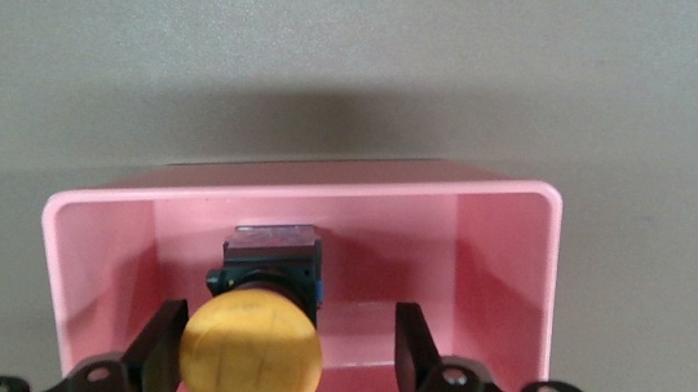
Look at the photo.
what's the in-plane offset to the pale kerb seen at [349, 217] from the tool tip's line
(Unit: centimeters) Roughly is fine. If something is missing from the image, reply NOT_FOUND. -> NOT_FOUND
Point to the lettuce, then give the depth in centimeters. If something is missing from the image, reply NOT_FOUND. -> NOT_FOUND
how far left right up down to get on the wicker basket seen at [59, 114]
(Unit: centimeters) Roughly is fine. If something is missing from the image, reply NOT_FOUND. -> NOT_FOUND
